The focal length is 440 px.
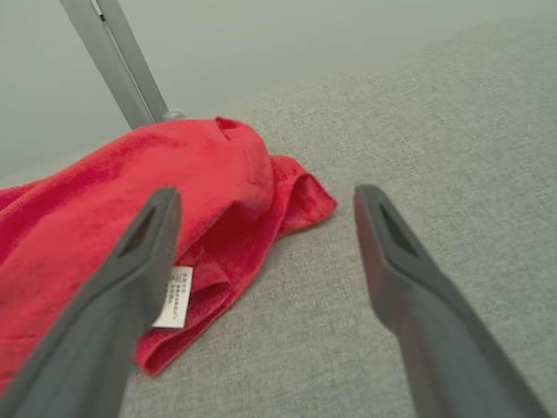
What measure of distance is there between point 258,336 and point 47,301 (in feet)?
0.302

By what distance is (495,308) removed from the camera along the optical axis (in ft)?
0.614

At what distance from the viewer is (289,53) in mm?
690

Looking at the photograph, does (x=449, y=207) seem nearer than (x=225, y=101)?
Yes

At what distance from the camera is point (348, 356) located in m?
0.187

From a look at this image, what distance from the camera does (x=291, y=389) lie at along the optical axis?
0.599ft

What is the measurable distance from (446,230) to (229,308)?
112 millimetres

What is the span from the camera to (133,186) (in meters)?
0.219

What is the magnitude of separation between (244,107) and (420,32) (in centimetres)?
44.6

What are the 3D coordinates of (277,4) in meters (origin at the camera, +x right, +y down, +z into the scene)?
(0.000, -0.309, 0.640)

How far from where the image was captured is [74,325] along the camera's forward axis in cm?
7.2

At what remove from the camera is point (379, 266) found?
9.0 centimetres

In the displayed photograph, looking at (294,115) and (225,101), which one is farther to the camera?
(225,101)

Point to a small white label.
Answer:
(172, 297)

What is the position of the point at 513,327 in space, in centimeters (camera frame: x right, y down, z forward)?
(9.1, 4.5, 18.0)

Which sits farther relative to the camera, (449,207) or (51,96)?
(51,96)

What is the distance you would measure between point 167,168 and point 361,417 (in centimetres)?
14.3

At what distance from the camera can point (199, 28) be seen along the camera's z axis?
2.123ft
